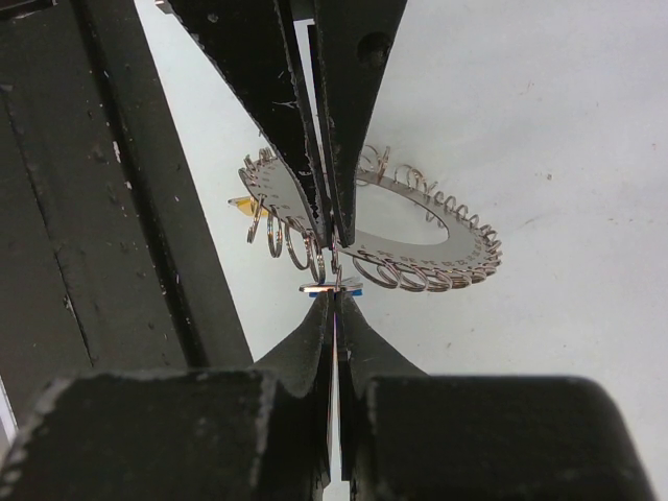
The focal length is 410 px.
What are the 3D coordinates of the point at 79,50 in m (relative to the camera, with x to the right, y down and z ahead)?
(-0.181, -0.142, 0.282)

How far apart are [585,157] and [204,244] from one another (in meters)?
0.29

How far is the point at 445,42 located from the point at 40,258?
324 millimetres

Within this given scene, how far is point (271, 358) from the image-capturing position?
0.09 metres

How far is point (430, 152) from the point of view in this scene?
0.29 metres

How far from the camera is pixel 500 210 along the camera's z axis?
0.973ft

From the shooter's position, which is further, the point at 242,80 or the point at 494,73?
the point at 494,73

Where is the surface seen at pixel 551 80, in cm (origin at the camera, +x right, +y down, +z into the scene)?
(15.8, -12.8, 30.1)

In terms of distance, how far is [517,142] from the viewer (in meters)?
0.30

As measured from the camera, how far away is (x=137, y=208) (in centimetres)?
28.4

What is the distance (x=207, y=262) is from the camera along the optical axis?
0.29m

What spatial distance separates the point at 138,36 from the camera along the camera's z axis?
289 millimetres

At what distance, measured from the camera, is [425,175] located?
0.29 m

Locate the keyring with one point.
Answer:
(464,238)

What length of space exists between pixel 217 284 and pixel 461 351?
0.595 ft

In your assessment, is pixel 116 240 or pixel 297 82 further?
pixel 116 240

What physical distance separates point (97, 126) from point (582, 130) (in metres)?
0.35

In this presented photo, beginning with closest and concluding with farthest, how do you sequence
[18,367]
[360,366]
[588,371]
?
[360,366] < [18,367] < [588,371]
